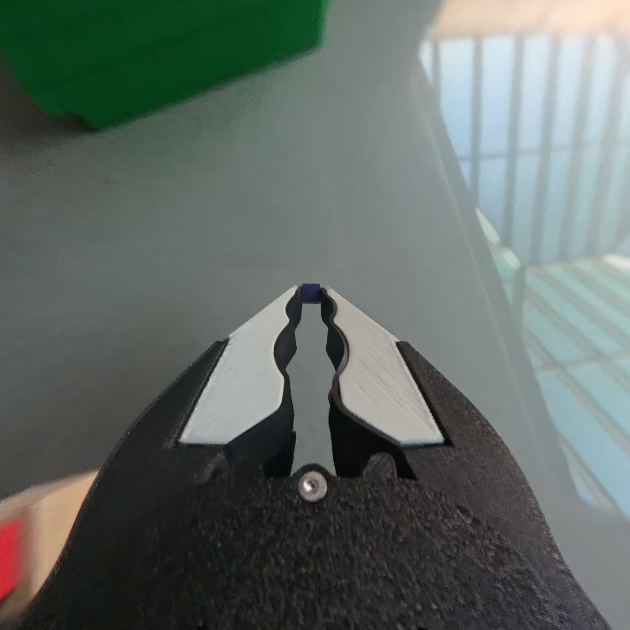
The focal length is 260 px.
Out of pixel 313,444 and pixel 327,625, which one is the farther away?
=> pixel 313,444
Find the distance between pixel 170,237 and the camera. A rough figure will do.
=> 24 cm
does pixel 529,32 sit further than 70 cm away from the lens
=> no
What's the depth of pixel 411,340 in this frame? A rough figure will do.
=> 23 cm
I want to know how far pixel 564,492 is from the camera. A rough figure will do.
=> 21 cm
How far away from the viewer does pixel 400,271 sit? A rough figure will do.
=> 24 cm
